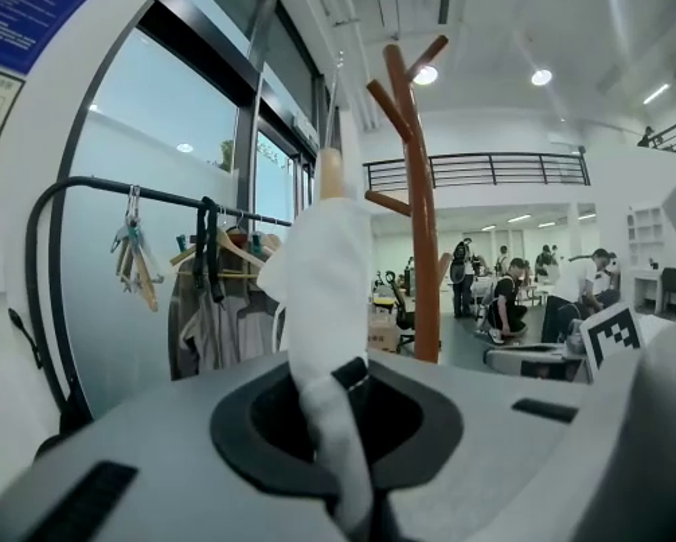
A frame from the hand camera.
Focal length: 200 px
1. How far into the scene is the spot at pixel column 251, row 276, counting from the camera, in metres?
0.588 metres
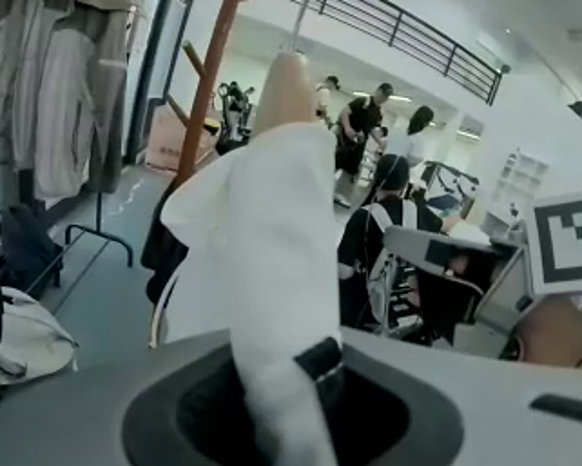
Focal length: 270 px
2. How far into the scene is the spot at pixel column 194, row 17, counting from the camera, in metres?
2.793 metres
